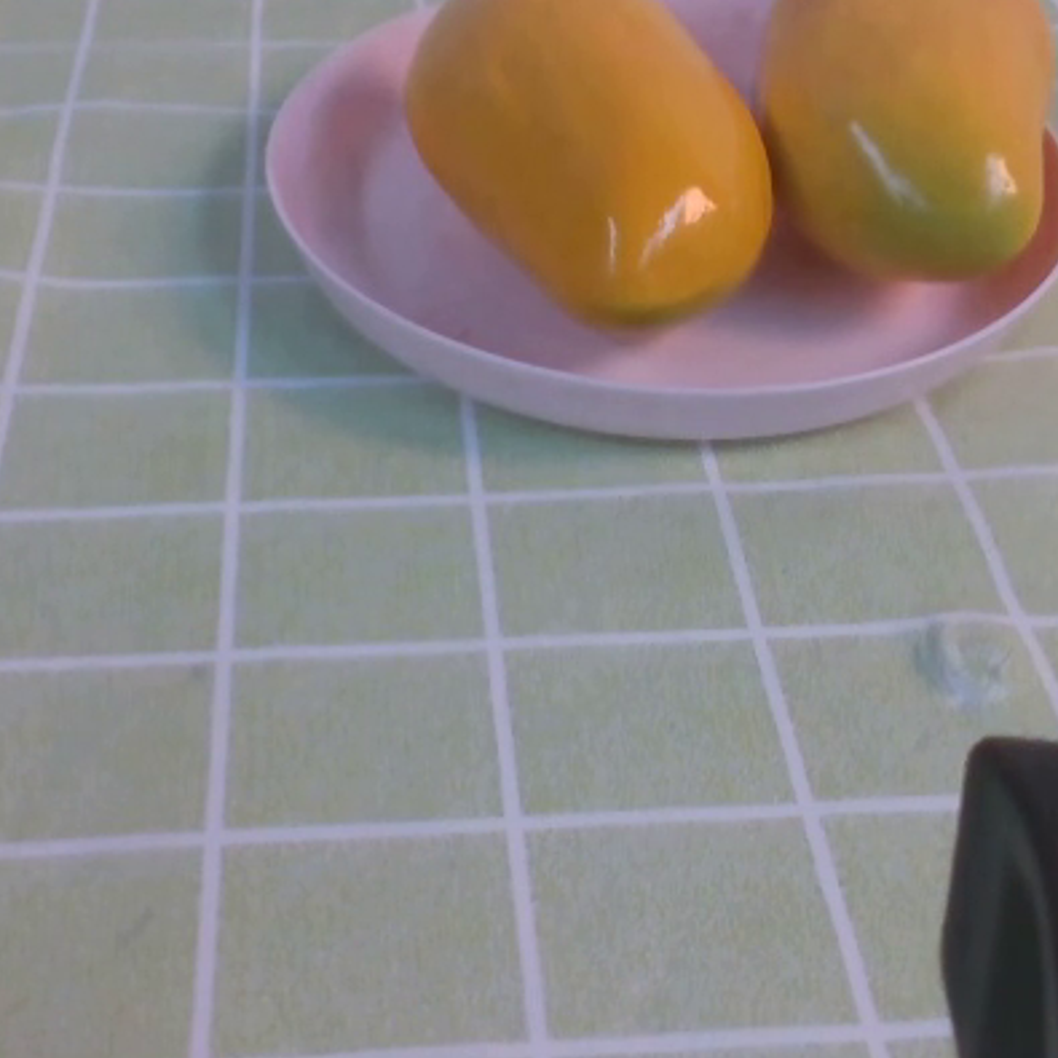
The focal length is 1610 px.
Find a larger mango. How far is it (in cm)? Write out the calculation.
Pixel: (574, 121)
Endpoints: (494, 242), (694, 41)
Apparent span = √((694 - 494)² + (242 - 41)²) = 284 px
Real span ≈ 6.3 cm
Distance from the camera = focal length × real span / apparent span = 1610 × 6.3 / 284 = 35.7 cm
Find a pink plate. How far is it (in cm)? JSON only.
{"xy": [818, 346], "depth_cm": 35.5}
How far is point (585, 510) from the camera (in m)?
0.318
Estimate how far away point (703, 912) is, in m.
0.249
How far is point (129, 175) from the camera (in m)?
0.411
